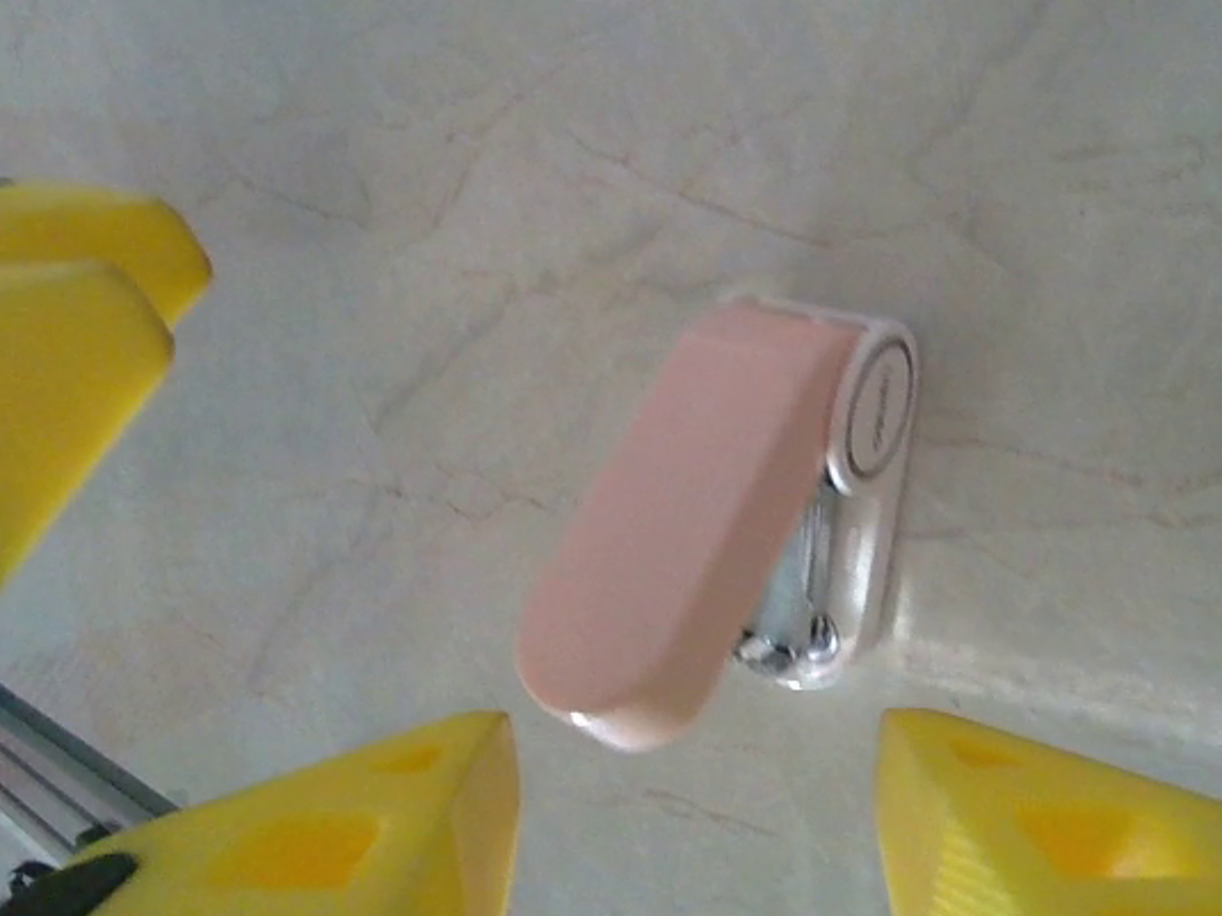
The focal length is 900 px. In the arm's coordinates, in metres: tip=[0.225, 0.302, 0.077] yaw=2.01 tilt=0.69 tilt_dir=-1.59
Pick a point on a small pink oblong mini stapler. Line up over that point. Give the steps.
Small pink oblong mini stapler: pixel (729, 531)
Going straight down, the gripper lands at: (932, 578)
Offset right in the image: about -0.009 m
Offset up in the image: about 0.018 m
Image right, in the arm's axes = (cos(yaw), sin(yaw)) = (cos(2.01), sin(2.01)) = (-0.425, 0.905)
Image up, in the arm's axes = (-sin(yaw), cos(yaw)) = (-0.905, -0.425)
Move = offset right * image right + offset up * image up = -0.009 * (-0.425, 0.905) + 0.018 * (-0.905, -0.425) = (-0.012, -0.016) m
Goal = tip + move = (0.225, 0.302) + (-0.012, -0.016) = (0.213, 0.286) m
Distance to move = sqrt((-0.012)^2 + (-0.016)^2) = 0.02000 m
Already lined up (within 0.02 m)? 0.02000 >= 0.02, so no
